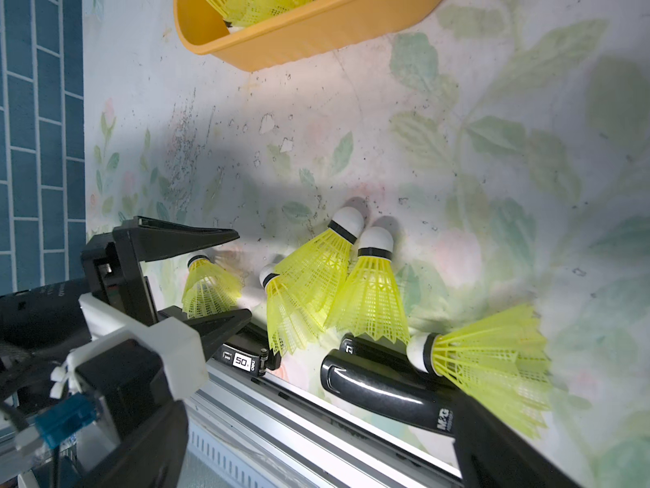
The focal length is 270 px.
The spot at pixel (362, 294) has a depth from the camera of 205 mm.
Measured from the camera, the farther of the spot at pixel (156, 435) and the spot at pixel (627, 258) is the spot at pixel (627, 258).
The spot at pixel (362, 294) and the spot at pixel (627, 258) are 151 mm apart.
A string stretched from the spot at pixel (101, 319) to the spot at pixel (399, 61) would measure 259 mm.
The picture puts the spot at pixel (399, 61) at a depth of 222 mm.
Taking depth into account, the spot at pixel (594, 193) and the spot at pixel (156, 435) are 240 mm apart.
